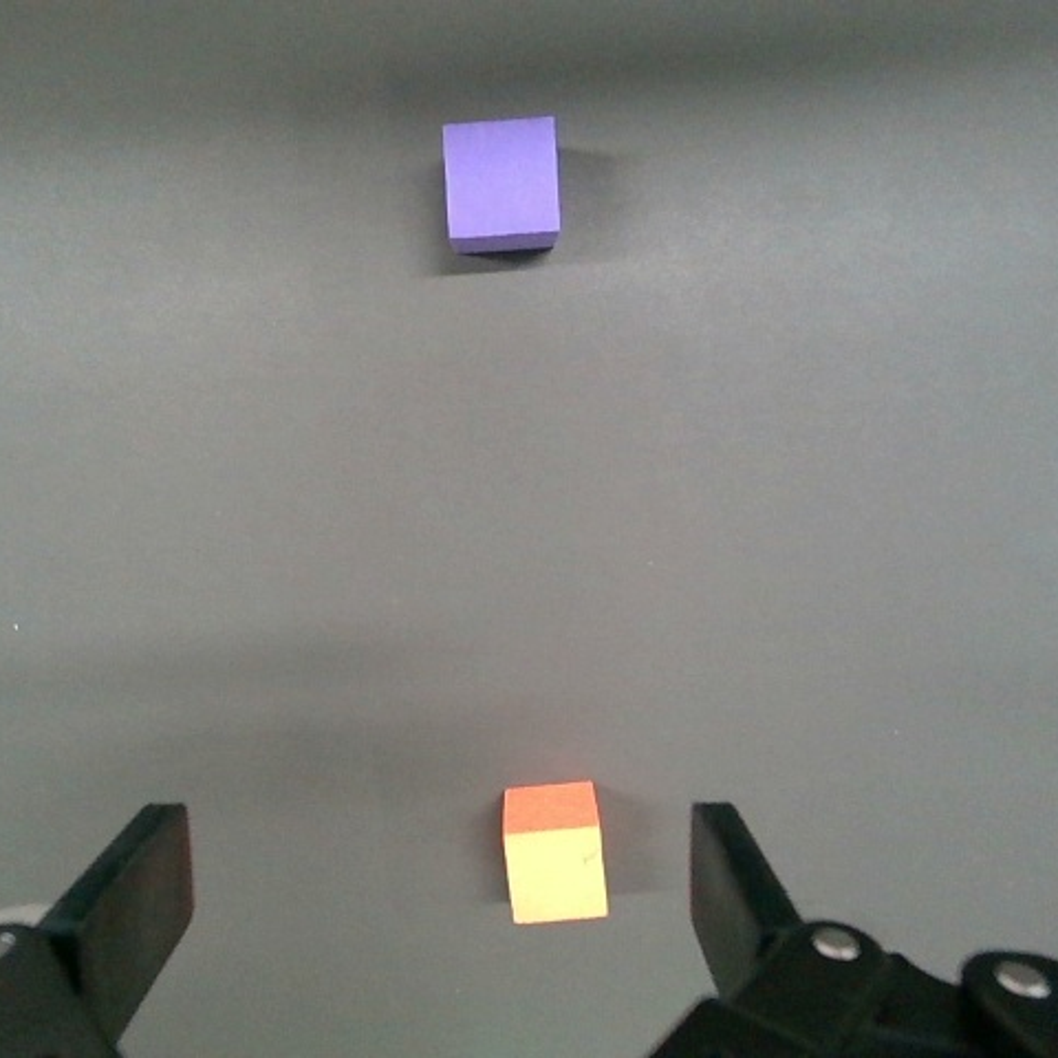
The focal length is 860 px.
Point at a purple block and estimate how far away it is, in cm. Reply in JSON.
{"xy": [501, 164], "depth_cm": 46.3}
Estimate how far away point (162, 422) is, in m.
0.55
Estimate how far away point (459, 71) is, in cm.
50.7
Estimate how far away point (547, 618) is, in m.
0.56
